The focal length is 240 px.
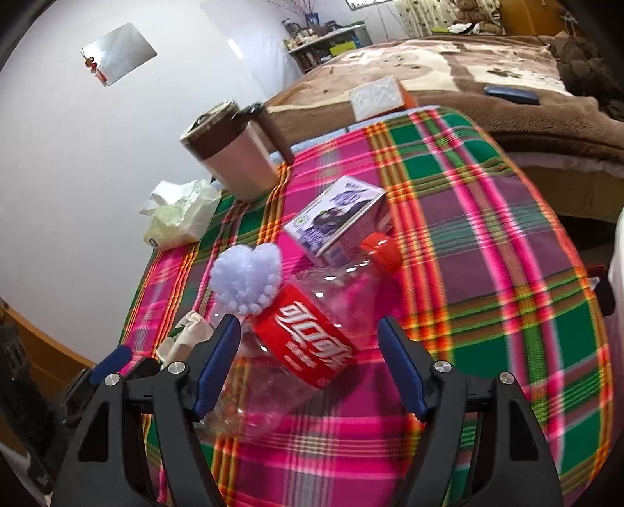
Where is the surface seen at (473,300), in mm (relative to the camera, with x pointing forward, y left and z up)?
(120, -103, -25)

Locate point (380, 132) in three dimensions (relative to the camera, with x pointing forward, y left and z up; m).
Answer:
(0.263, -0.093, 0.160)

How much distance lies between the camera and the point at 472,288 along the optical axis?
124 millimetres

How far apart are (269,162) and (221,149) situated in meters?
0.071

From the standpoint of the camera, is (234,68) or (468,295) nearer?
(468,295)

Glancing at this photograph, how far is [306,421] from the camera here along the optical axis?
12.7 cm

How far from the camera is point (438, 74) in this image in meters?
0.465

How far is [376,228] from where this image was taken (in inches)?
6.76

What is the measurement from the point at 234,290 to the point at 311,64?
2.505 metres

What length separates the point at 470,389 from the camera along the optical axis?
0.200 feet

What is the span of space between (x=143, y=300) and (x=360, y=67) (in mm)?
1118

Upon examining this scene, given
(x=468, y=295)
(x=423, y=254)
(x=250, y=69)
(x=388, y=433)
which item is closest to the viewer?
(x=388, y=433)

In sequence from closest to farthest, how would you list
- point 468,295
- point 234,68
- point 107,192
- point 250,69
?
point 468,295
point 107,192
point 234,68
point 250,69

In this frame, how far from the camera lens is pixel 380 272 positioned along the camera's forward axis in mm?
138

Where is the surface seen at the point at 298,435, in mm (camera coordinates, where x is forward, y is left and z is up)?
(123, 5, -112)

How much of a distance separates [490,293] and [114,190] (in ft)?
4.365

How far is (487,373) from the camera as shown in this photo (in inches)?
3.68

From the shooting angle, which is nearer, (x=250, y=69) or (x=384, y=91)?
(x=384, y=91)

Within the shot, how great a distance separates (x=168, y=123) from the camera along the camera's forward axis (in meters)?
1.017

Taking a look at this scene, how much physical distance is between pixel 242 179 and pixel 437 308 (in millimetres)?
260

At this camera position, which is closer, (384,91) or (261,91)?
(384,91)

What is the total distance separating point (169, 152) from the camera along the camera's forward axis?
3.494 feet

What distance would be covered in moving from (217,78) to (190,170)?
709 mm
